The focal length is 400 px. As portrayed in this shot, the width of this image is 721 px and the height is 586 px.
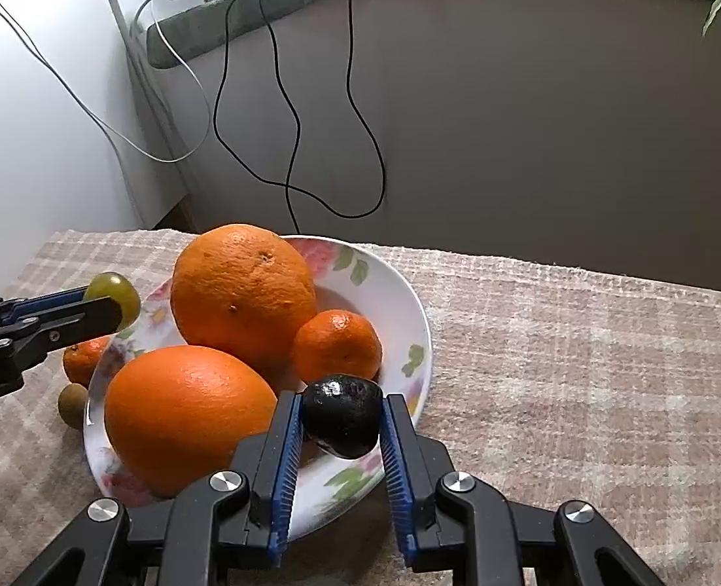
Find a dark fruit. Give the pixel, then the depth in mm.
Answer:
(342, 415), 109 mm

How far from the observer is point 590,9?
0.299m

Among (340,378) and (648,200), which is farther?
(648,200)

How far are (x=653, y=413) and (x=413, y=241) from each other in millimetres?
487

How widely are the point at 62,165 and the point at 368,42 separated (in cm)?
44.9

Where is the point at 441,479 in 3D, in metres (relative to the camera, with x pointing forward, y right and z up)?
(0.078, 0.018, -0.039)

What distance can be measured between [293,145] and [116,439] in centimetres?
48.7

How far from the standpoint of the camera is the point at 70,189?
18.17 inches

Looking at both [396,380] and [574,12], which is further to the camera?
[574,12]

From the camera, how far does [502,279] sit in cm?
23.2

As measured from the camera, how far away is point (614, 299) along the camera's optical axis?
0.204m

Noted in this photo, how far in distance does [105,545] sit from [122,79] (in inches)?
26.98

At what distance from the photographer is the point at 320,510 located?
125 mm

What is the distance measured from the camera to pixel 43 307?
0.530ft

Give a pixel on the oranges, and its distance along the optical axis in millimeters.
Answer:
[187, 414], 123 millimeters

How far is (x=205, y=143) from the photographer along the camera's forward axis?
1.934 feet

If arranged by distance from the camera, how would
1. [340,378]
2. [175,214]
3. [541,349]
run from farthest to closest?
[175,214]
[541,349]
[340,378]

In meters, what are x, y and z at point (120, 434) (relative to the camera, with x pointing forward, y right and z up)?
(0.128, -0.091, -0.054)

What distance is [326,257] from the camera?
227 millimetres
